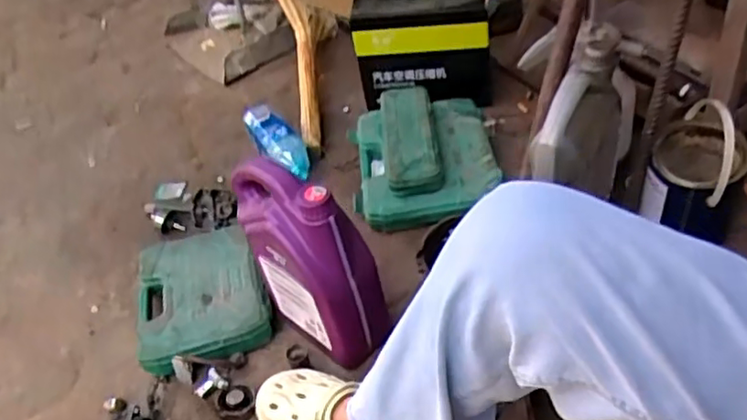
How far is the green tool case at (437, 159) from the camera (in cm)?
118.2
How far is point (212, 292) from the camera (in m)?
0.976
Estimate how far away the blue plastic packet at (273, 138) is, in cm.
123.7
